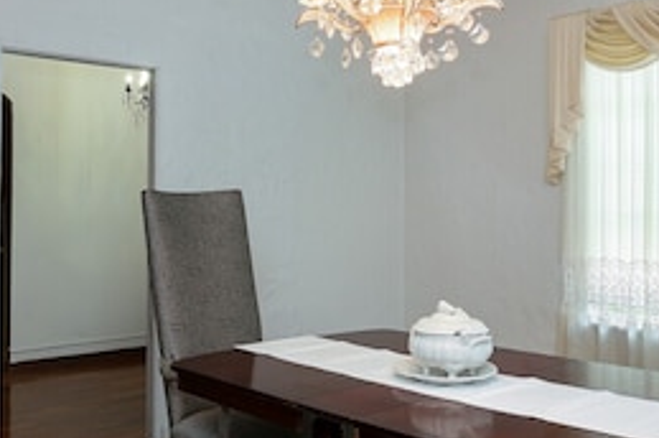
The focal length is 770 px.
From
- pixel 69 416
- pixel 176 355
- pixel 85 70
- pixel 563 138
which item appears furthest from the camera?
pixel 85 70

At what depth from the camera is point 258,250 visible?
14.2 feet

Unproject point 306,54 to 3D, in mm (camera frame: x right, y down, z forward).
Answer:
(-118, -960, 4504)

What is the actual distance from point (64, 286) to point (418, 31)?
4.82 meters

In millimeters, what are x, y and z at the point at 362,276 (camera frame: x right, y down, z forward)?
(222, 357, 4781)

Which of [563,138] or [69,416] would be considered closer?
[563,138]

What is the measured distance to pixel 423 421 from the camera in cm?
189

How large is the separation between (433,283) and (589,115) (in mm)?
1483

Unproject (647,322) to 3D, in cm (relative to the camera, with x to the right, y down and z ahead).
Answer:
(156, 50, 360)

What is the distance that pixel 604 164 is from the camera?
12.4 ft

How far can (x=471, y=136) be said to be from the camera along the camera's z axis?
177 inches

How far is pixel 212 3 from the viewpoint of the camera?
4.15m

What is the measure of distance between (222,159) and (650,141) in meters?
2.20

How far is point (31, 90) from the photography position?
6.15 metres

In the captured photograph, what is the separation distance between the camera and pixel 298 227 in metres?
4.49

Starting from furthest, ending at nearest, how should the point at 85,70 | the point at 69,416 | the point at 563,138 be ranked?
the point at 85,70, the point at 69,416, the point at 563,138

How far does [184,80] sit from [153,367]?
149cm

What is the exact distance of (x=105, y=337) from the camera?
647 centimetres

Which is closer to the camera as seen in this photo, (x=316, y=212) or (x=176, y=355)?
(x=176, y=355)

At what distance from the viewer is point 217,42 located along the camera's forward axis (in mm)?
4167

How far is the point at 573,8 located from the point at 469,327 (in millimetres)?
2369

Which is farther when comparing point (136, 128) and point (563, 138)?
point (136, 128)

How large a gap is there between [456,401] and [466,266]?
2.52 meters
